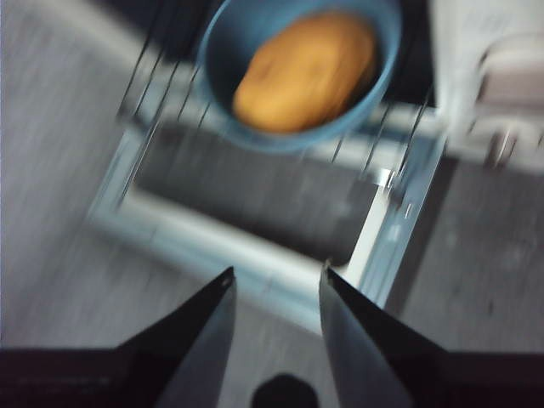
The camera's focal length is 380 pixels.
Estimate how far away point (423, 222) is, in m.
0.304
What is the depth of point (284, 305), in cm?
29.6
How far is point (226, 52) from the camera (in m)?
0.272
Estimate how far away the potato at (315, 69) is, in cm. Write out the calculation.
Physical size ≈ 9.0 cm
Edges: (242, 121), (372, 30)
Size in the image = √((372 − 242)² + (121 − 30)²) = 159 px
Depth = focal length × physical size ÷ size in the image = 380 × 9.0 ÷ 159 = 21.5 cm
